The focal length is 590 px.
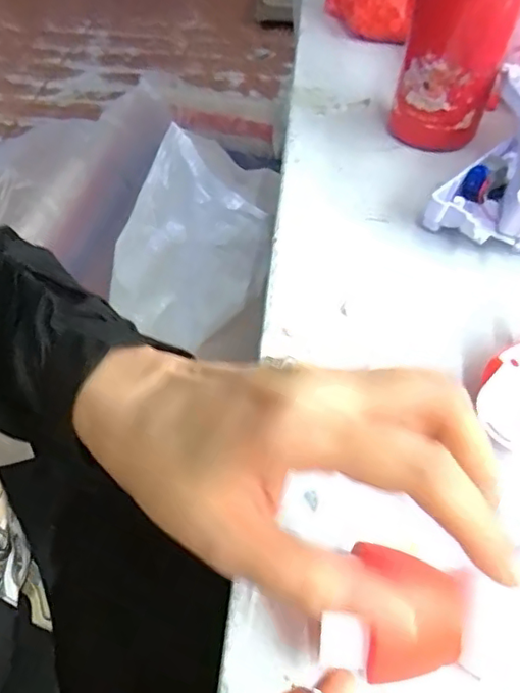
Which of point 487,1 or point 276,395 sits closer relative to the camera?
point 276,395

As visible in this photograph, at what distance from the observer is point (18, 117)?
2029 mm

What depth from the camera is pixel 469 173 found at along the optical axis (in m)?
0.42

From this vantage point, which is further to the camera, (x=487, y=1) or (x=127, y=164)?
(x=127, y=164)

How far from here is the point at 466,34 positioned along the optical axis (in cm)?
46.6

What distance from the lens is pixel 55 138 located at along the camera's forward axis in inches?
39.71

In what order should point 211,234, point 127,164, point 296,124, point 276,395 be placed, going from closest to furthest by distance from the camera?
1. point 276,395
2. point 296,124
3. point 211,234
4. point 127,164

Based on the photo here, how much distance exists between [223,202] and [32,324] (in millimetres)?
375

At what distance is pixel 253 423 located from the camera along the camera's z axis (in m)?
0.19

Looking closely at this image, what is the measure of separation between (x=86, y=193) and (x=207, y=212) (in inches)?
16.91

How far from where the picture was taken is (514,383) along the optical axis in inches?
11.92

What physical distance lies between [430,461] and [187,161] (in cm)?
57.5

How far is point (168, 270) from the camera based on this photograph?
2.437ft

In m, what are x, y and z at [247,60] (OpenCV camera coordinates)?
(-0.068, -1.221, 2.586)

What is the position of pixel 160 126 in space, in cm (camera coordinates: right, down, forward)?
(-19.3, -41.5, 112.5)

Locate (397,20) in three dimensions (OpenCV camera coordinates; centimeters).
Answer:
(13.2, -32.2, 61.3)

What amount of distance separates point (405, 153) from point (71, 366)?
1.154 feet

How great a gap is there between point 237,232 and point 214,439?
453 millimetres

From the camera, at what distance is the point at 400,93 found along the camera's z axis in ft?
1.57

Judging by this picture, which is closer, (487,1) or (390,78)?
(487,1)

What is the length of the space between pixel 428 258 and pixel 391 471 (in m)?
0.28

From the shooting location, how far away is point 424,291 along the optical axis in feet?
1.43

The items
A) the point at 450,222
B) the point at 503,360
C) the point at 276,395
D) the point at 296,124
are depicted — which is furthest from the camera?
the point at 296,124
